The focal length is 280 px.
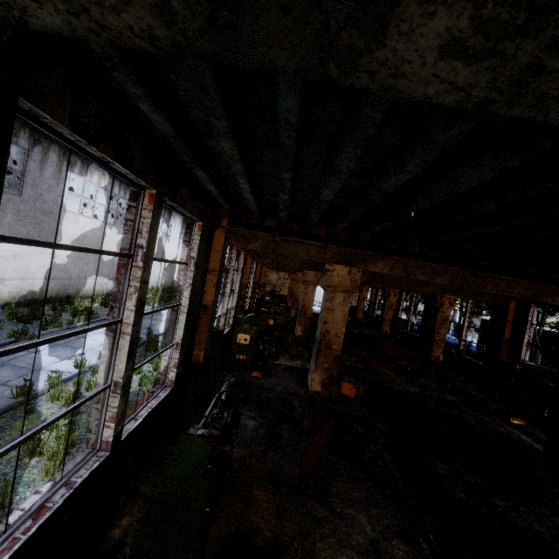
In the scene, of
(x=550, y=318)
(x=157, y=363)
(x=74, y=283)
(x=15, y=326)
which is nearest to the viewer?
(x=157, y=363)

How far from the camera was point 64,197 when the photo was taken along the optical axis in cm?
1434

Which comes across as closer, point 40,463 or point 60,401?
point 40,463

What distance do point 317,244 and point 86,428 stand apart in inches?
233

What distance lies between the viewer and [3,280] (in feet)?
39.2

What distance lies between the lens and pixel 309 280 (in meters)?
12.3

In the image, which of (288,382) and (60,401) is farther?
(288,382)

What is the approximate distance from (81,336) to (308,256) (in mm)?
9442

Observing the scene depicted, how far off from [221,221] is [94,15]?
5760mm

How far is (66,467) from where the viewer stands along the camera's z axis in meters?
3.01

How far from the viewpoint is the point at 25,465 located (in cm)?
429

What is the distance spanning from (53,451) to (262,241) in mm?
5138

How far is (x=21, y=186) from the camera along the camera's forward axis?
12.1 m

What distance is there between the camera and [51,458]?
4.34m

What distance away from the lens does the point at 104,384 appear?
10.6 feet

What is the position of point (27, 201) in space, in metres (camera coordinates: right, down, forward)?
(-11.18, -3.47, 12.40)

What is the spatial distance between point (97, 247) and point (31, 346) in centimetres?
1835

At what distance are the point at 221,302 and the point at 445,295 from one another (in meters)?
9.64

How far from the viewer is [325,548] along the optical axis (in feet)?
12.1

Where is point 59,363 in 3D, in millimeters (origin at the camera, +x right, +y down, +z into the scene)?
(-6202, 2380, 7891)

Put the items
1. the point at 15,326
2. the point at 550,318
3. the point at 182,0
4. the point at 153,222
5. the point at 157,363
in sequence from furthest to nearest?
the point at 550,318
the point at 15,326
the point at 157,363
the point at 153,222
the point at 182,0

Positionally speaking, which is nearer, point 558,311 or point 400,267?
point 400,267

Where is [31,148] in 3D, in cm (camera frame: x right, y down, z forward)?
(-1078, -572, 1216)
